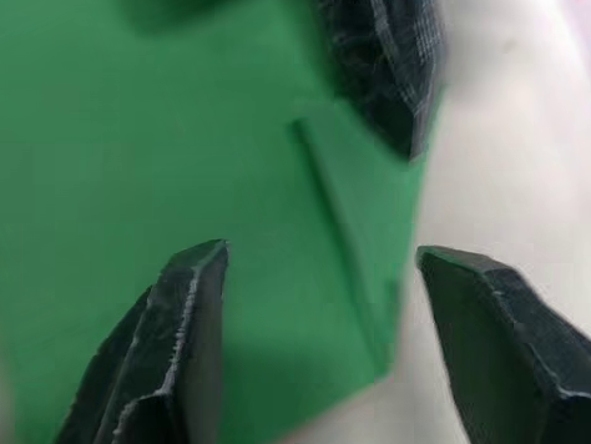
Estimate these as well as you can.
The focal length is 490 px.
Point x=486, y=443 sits 0.075 metres from the camera.
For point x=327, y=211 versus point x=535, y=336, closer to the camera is point x=535, y=336.
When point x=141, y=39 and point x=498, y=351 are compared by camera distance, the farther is point x=141, y=39.
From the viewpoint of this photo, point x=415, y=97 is 0.130 metres away.
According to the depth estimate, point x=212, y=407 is 0.079 metres from the camera.
